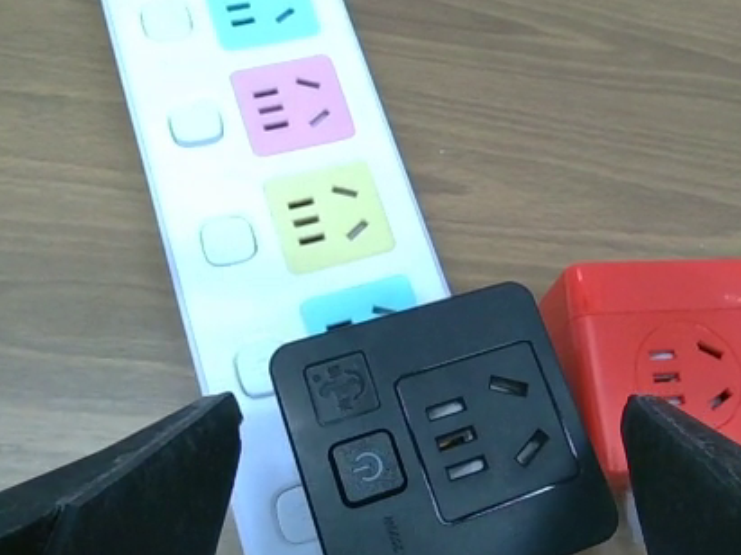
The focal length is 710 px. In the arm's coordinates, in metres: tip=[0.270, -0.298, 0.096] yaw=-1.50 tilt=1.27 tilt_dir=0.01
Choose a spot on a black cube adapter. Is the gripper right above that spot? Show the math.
Black cube adapter: pixel (448, 467)
Spot straight below the gripper: (431, 411)
Gap right in the picture ≈ 0.002 m
Gap up in the picture ≈ -0.012 m
Picture right, in the arm's axes = (cos(yaw), sin(yaw)) = (cos(-1.50), sin(-1.50)) = (0.071, -0.997)
Picture up, in the arm's axes = (-sin(yaw), cos(yaw)) = (0.997, 0.071)
Move = gap right · picture right + gap up · picture up = 0.002 · (0.071, -0.997) + (-0.012) · (0.997, 0.071) = (-0.012, -0.003) m
New position = tip + move = (0.270, -0.298) + (-0.012, -0.003) = (0.258, -0.301) m
Length of the move = √((-0.012)² + (-0.003)²) = 0.012 m
Lined up (within 0.02 m)? 0.012 < 0.02, so yes
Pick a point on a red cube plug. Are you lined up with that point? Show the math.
Red cube plug: pixel (676, 332)
Spot straight below the gripper: (431, 411)
Gap right in the picture ≈ 0.069 m
Gap up in the picture ≈ 0.031 m
Picture right, in the arm's axes = (cos(yaw), sin(yaw)) = (cos(-1.50), sin(-1.50)) = (0.071, -0.997)
Picture up, in the arm's axes = (-sin(yaw), cos(yaw)) = (0.997, 0.071)
Move = gap right · picture right + gap up · picture up = 0.069 · (0.071, -0.997) + 0.031 · (0.997, 0.071) = (0.036, -0.067) m
New position = tip + move = (0.270, -0.298) + (0.036, -0.067) = (0.306, -0.365) m
Length of the move = √(0.036² + (-0.067)²) = 0.076 m
Lined up (within 0.02 m)? 0.076 ≥ 0.02, so no
